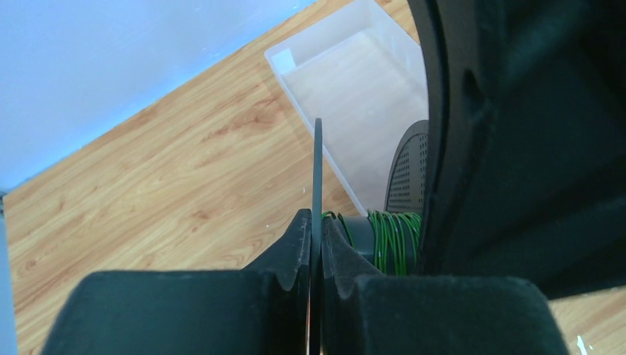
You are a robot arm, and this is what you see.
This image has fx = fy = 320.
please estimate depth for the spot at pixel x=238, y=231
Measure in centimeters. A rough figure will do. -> 41
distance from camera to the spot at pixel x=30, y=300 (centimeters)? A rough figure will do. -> 43
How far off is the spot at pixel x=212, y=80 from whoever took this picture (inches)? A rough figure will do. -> 21
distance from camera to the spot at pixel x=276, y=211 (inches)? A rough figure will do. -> 16
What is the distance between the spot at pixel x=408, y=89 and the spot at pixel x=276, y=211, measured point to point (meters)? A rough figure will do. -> 0.25
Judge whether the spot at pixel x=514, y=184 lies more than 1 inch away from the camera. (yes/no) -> Yes
